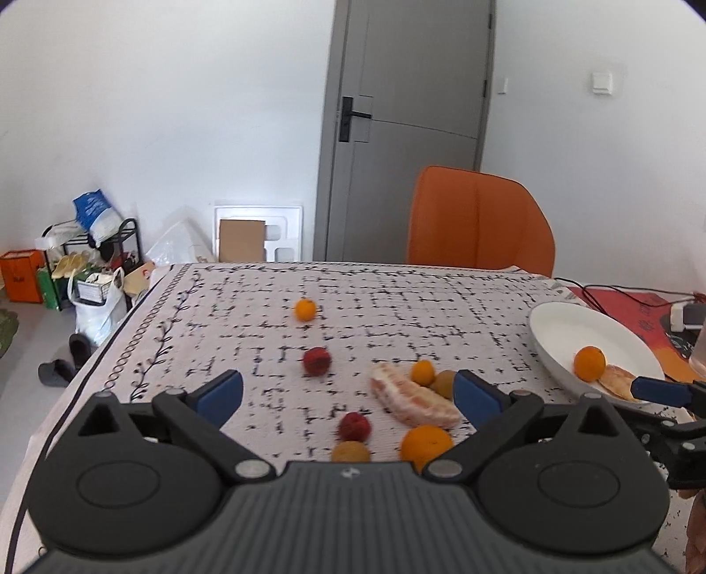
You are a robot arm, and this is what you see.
- When you look at this photo, can you tell me which of the two, point (577, 438) or point (241, 256), is positioned farther away from the camera that took it? Answer in a sentence.
- Looking at point (577, 438) and point (241, 256), the one further back is point (241, 256).
- Camera distance of point (403, 389)? (in cm) Tell me briefly.
- The range from the camera to point (403, 389) is 25.8 centimeters.
- Which is farther from the spot the photo was taken from, point (182, 74) or point (618, 247)? Answer in a sentence.
- Checking point (182, 74) against point (618, 247), the farther from the camera turns out to be point (182, 74).
- What distance separates point (182, 74) from point (618, 247)? (in cm) Tell me briefly.
- Between point (182, 74) and point (618, 247), the distance is 201.2 centimeters.
- camera to point (542, 145) distance pls
(in cm) Tell me briefly.
- The scene depth at point (542, 145) is 113.4 centimeters.
